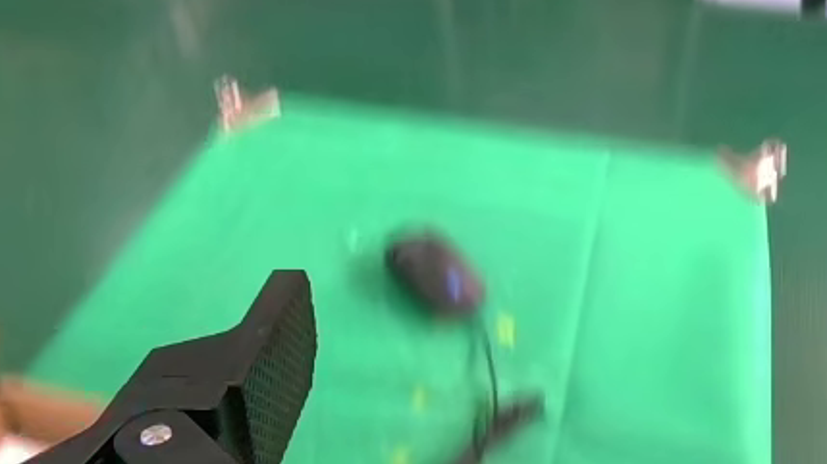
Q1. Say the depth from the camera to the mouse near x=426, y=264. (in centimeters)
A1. 67.9 cm.

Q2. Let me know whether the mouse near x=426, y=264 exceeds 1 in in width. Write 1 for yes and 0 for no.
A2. 1

